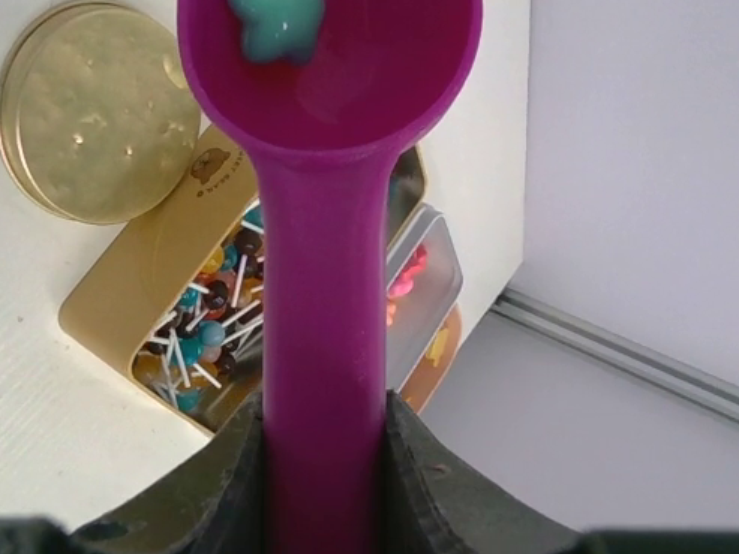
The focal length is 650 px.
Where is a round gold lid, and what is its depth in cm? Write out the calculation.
Location: (98, 114)
Endpoints: (71, 217), (124, 8)
Apparent size = sqrt((124 - 71)**2 + (217 - 8)**2) = 216 px
True size ~ 7.9 cm
Depth = focal length * true size / apparent size = 650 * 7.9 / 216 = 23.8 cm
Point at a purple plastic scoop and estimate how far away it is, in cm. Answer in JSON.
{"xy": [323, 119], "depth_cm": 11.8}
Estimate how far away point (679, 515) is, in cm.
62.4
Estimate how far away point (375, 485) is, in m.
0.115
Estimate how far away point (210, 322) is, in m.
0.333
